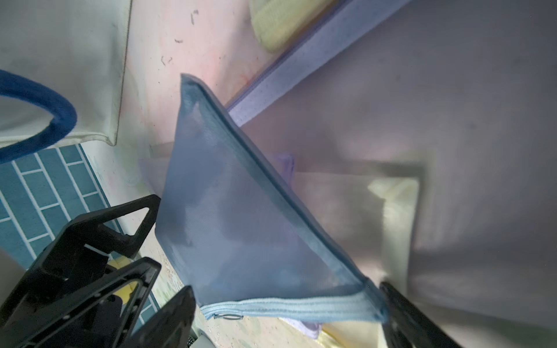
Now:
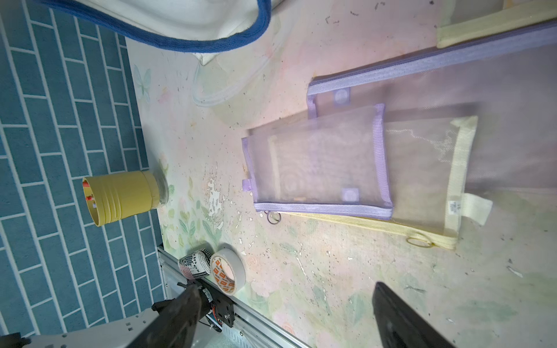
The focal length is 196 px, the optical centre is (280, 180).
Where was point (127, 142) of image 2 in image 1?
hidden
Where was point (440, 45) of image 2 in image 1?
[280, 43]
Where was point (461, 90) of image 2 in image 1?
[341, 113]
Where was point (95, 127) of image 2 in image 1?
hidden
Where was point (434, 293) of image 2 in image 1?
out of view
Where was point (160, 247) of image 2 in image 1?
hidden
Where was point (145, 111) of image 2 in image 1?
[109, 195]
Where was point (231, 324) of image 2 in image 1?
out of view
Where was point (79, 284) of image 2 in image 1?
out of view
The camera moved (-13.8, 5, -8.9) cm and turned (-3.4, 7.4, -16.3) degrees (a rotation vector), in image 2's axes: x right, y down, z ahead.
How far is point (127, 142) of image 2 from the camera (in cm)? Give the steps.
Match in image 1: hidden, so can't triangulate
Estimated depth ≈ 60.9 cm
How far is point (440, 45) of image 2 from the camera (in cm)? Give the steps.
Match in image 1: (280, 43)
Lens distortion: small, but non-square pixels can throw off triangulation
Estimated depth ≈ 17.7 cm
